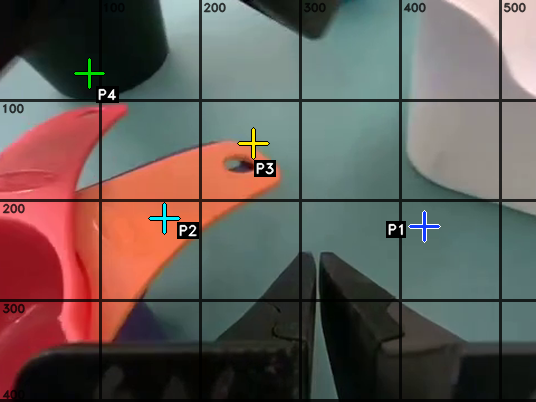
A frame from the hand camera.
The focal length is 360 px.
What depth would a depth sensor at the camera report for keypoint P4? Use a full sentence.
Along the camera's viewing axis, keypoint P4 is 0.210 meters out.
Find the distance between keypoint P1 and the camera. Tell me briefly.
The depth of keypoint P1 is 0.150 meters.
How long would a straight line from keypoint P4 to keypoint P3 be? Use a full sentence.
Keypoint P4 and keypoint P3 sit about 0.105 meters from each other.
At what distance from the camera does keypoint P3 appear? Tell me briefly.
The scene depth at keypoint P3 is 0.191 meters.
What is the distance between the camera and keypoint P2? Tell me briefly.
From the lens, keypoint P2 is about 0.096 meters away.
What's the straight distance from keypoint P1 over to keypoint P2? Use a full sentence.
Keypoint P1 and keypoint P2 sit about 0.108 meters from each other.
